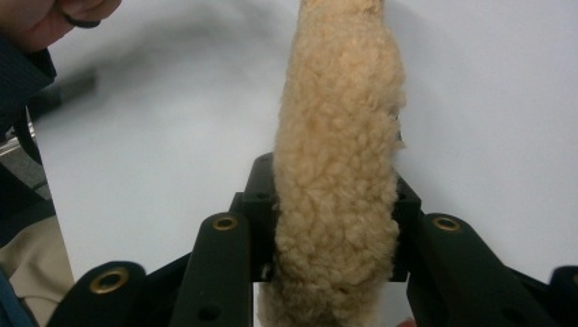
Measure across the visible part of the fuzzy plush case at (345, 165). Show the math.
Real size ≈ 3.2 cm
Endpoints: (273, 158), (394, 170)
Size in the image = sqrt((394 - 273)^2 + (170 - 158)^2) = 122 px
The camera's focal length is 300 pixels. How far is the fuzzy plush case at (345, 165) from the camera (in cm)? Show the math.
Distance from the camera = focal length * real size / size in the image = 300 * 3.2 / 122 = 7.9 cm
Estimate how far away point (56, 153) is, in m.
0.23
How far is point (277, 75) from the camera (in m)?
0.25
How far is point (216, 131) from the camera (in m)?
0.23
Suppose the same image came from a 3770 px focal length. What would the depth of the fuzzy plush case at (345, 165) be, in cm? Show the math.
Distance from the camera = focal length * real size / size in the image = 3770 * 3.2 / 122 = 98.9 cm
